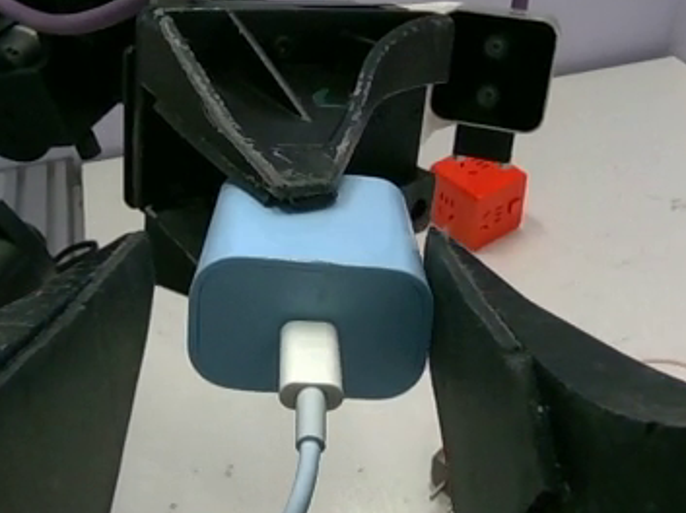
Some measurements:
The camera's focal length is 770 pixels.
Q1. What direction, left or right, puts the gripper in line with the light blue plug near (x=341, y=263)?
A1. right

